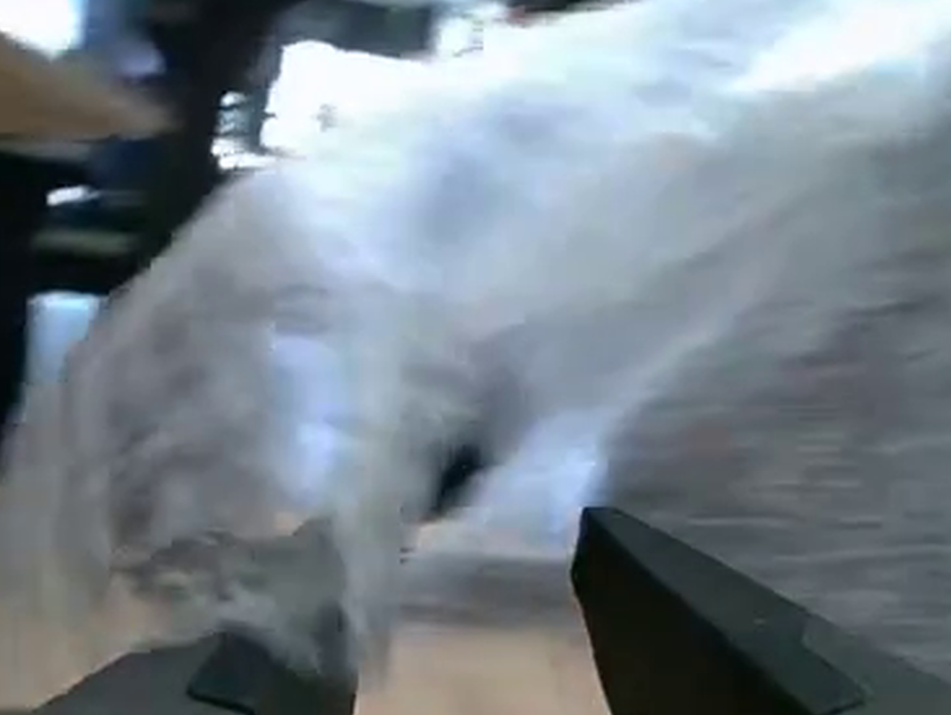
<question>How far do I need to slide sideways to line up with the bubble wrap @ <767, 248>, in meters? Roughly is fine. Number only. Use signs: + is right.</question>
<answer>0.04</answer>
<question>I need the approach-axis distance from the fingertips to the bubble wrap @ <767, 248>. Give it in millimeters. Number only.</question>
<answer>26</answer>
